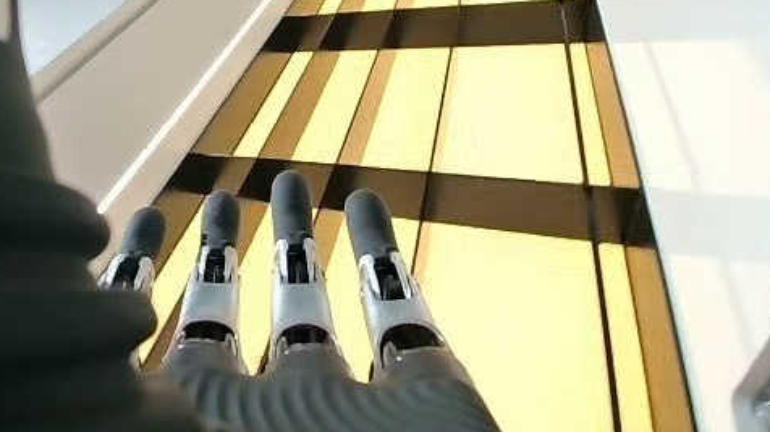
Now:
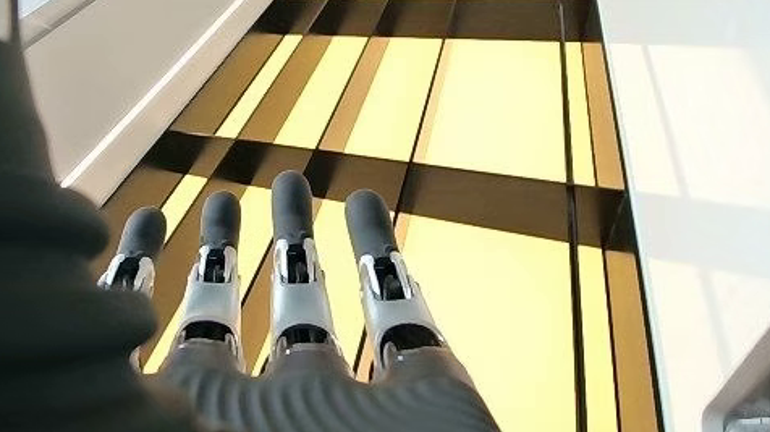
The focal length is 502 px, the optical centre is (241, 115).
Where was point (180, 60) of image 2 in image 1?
[196, 85]
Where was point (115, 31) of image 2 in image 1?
[135, 63]
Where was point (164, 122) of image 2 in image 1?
[185, 145]
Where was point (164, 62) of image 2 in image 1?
[181, 88]
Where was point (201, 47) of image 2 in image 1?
[215, 71]
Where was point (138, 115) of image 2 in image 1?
[160, 141]
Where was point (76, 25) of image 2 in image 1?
[100, 60]
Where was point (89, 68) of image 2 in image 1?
[114, 100]
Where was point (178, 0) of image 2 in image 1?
[192, 29]
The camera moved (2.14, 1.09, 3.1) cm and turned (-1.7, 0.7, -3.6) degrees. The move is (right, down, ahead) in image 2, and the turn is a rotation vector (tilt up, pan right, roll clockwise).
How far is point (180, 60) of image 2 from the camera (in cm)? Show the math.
Match in image 1: (196, 85)
Lens distortion: small
Corrected for the turn = (196, 85) rotated by (1.7, -0.7, 3.6) degrees = (192, 67)
Parallax in x = 192 − 180 = 12 px
Pixels from centre = 192 − 241 = -49 px
Depth = (focal length × move right − pixels from centre × move ahead) ÷ parallax = (502 × 2.14 − (-49) × 3.1) ÷ 12 = (1074.28 − (-151.9)) ÷ 12 = 1226.18 ÷ 12 = 102.2 cm
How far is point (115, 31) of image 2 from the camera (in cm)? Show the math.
Match in image 1: (135, 63)
Lens distortion: small
Corrected for the turn = (135, 63) rotated by (1.7, -0.7, 3.6) degrees = (132, 41)
Parallax in x = 132 − 115 = 17 px
Pixels from centre = 132 − 241 = -109 px
Depth = (focal length × move right − pixels from centre × move ahead) ÷ parallax = (502 × 2.14 − (-109) × 3.1) ÷ 17 = (1074.28 − (-337.9)) ÷ 17 = 1412.18 ÷ 17 = 83.1 cm
